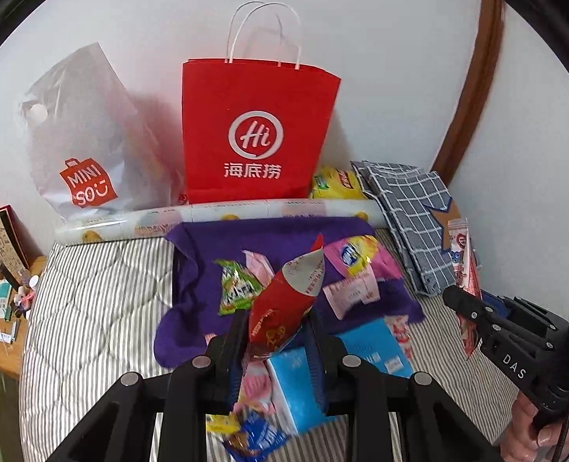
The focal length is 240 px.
- camera distance: the spot at [377, 118] less than the spot at [313, 89]? Yes or no?
- no
- Distance between the spot at [377, 118] and the spot at [455, 349] please
- around 51.0 cm
- What's the distance to the spot at [296, 429] from the camera position?
- around 16.1 cm
- At what distance from the camera does the spot at [385, 318] appear?
- around 29.1 cm
